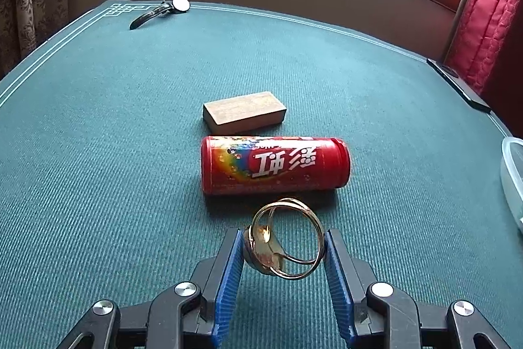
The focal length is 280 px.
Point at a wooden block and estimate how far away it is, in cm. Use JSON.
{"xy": [244, 111], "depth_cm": 20.4}
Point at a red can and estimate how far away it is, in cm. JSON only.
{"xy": [275, 165], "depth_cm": 15.7}
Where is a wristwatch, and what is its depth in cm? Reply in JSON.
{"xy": [162, 10], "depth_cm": 33.9}
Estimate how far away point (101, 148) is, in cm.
16.6
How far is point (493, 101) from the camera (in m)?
0.487
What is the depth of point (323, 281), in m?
0.141
